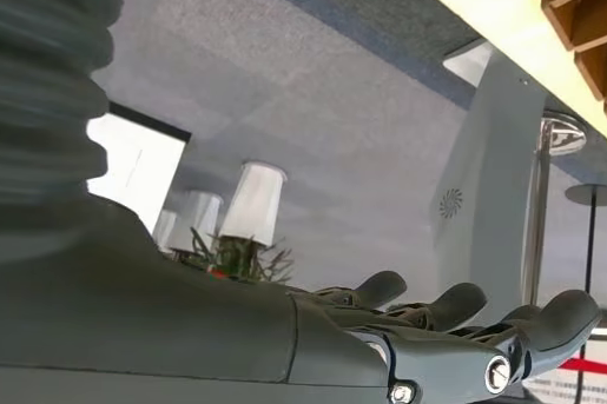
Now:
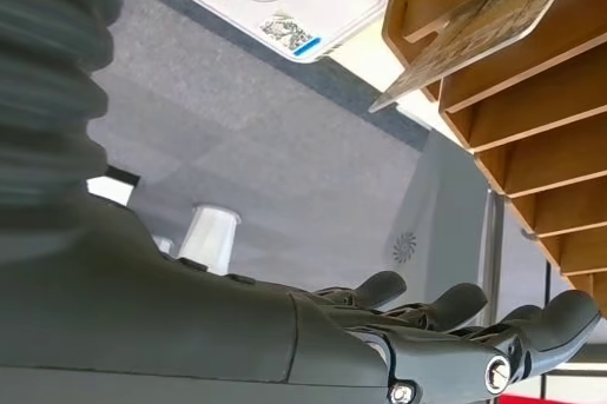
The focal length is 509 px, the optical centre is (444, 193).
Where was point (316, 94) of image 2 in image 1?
[362, 50]
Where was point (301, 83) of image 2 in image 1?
[348, 37]
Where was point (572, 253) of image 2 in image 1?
out of view
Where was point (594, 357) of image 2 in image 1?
out of view
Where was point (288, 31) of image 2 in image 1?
out of view
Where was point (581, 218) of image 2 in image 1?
out of view
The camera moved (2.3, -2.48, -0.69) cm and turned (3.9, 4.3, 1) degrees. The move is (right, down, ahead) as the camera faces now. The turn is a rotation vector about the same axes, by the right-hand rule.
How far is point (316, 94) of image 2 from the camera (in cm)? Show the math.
Match in image 1: (362, 50)
Lens distortion: small
Corrected for the turn = (362, 50) rotated by (-3.9, -4.3, -1) degrees = (322, 87)
Shift in y = 87 - 94 = -7 px, too small to triangulate
Depth ≈ 169.5 cm
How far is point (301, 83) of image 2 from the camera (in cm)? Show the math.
Match in image 1: (348, 37)
Lens distortion: small
Corrected for the turn = (348, 37) rotated by (-3.9, -4.3, -1) degrees = (308, 74)
Shift in y = 74 - 83 = -9 px, too small to triangulate
Depth ≈ 164.0 cm
